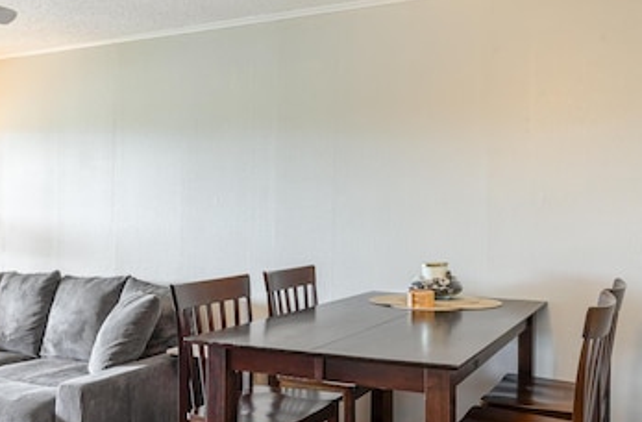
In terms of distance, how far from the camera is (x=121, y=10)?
3369 millimetres

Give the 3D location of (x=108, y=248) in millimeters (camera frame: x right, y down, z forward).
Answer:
(-1293, 247, 3887)

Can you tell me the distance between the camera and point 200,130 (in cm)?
356

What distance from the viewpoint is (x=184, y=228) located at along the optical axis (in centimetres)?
360

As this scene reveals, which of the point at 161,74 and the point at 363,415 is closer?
the point at 363,415

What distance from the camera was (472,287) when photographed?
8.70 feet

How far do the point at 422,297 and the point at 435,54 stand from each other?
1.22m

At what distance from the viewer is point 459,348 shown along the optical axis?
1.60m

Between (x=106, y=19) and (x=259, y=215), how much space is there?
139 cm

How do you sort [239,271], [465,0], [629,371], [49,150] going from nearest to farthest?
1. [629,371]
2. [465,0]
3. [239,271]
4. [49,150]

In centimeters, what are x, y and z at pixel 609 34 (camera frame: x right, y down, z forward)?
(126, -77, 238)

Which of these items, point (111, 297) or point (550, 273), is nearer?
point (550, 273)

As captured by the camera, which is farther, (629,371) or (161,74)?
(161,74)

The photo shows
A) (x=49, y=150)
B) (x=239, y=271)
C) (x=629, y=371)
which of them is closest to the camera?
(x=629, y=371)

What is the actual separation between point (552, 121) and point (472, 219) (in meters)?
0.58

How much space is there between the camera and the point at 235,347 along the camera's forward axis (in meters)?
1.75

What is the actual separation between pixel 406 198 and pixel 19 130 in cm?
286

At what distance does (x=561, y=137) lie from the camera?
8.08 ft

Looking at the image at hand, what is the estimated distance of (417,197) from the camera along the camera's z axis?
2.82 m

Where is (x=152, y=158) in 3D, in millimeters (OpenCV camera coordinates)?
(-982, -310, 3732)

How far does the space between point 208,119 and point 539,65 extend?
1.91 metres

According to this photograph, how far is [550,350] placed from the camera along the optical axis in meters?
2.43

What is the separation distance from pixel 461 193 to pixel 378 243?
1.65 feet
